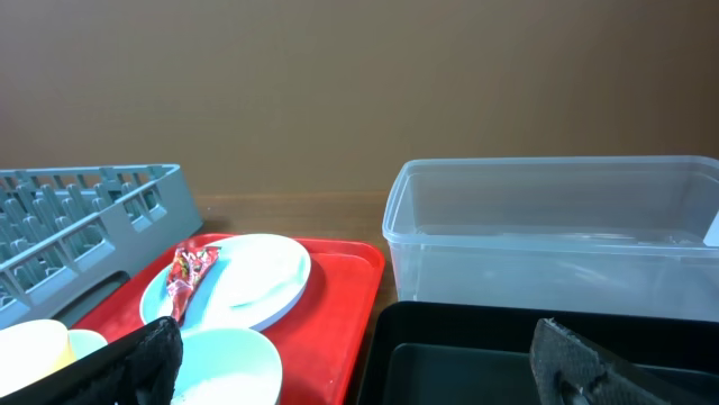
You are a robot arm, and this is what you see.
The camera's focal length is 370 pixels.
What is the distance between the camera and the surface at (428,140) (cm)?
58.4
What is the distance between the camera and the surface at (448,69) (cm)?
53.1
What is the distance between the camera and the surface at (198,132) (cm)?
64.8
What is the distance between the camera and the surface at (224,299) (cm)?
39.7
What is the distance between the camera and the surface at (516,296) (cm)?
29.3
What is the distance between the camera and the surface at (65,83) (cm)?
64.8
